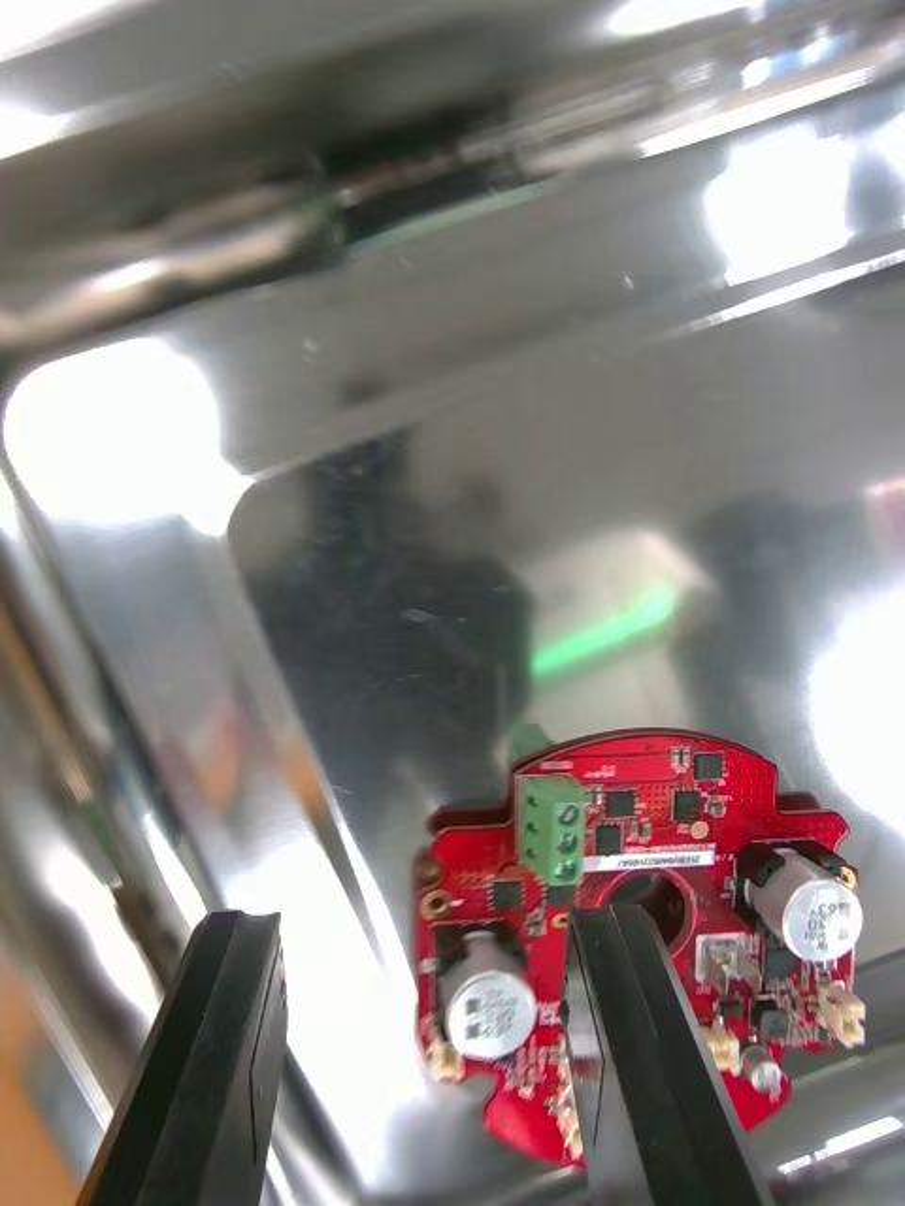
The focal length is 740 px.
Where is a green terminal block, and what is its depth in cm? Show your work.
Location: (551, 818)
Edges: (551, 777), (551, 884)
Apparent span = 884 - 777 = 107 px
Actual span: about 1.9 cm
Distance = focal length * actual span / apparent span = 740 * 1.9 / 107 = 13.1 cm
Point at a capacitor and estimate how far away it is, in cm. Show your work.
Location: (489, 1003)
Edges: (443, 1013), (525, 978)
Apparent span = sqrt((525 - 443)^2 + (1013 - 978)^2) = 89 px
Actual span: about 1.5 cm
Distance = focal length * actual span / apparent span = 740 * 1.5 / 89 = 12.5 cm
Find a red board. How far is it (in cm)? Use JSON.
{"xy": [692, 880], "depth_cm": 14.8}
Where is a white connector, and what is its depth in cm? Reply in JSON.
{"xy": [843, 1014], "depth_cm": 14.6}
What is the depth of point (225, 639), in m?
0.134
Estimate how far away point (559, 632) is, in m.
0.141
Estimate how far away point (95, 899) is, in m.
0.130
